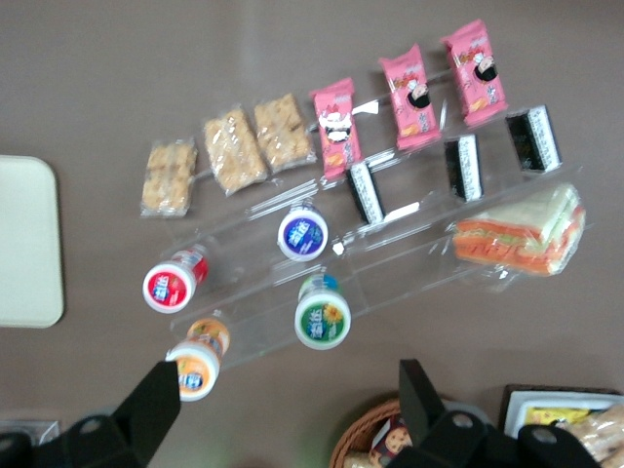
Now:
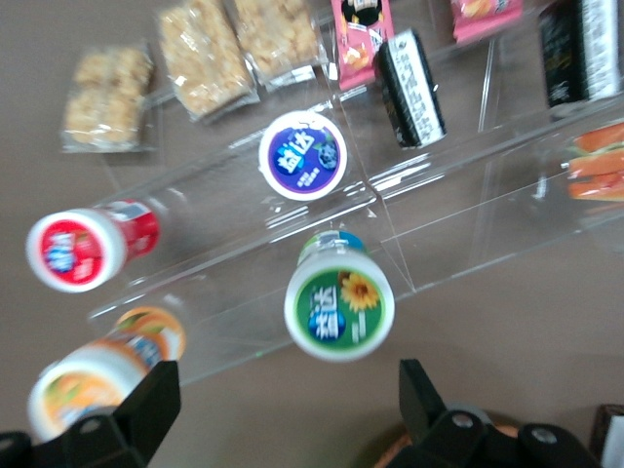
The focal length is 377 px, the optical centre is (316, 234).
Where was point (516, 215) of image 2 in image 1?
[444, 254]
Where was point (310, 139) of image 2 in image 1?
[307, 225]
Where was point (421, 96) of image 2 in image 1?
[370, 198]
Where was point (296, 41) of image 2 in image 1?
[296, 148]
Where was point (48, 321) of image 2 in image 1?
[114, 328]
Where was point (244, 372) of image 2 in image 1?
[256, 364]
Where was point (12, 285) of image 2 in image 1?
[89, 302]
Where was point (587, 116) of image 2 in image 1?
[465, 210]
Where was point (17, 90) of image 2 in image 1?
[101, 168]
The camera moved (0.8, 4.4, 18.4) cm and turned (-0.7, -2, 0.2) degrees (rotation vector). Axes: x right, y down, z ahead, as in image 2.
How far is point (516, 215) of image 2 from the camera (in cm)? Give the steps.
Same point in image 1: (444, 254)
Lens distortion: small
Corrected for the turn = (444, 254) rotated by (0.7, 2, -0.2) degrees = (459, 249)
Disparity in x = 459 - 516 = -57 px
Pixels from centre = 459 - 316 = 143 px
Depth = (focal length · move right - pixels from centre · move ahead) / disparity = (377 · 0.8 - 143 · 18.4) / (-57) = (301.6 - 2631.2) / (-57) = -2329.6 / (-57) = 40.9 cm
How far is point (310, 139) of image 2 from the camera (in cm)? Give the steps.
Same point in image 1: (307, 225)
Lens distortion: small
Corrected for the turn = (307, 225) rotated by (0.7, 2, -0.2) degrees = (320, 220)
Disparity in y = 220 - 139 = 81 px
Pixels from centre = 220 - 234 = -14 px
Depth = (focal length · move down - pixels from centre · move ahead) / disparity = (377 · 4.4 - (-14) · 18.4) / 81 = (1658.8 - (-257.6)) / 81 = 1916.4 / 81 = 23.7 cm
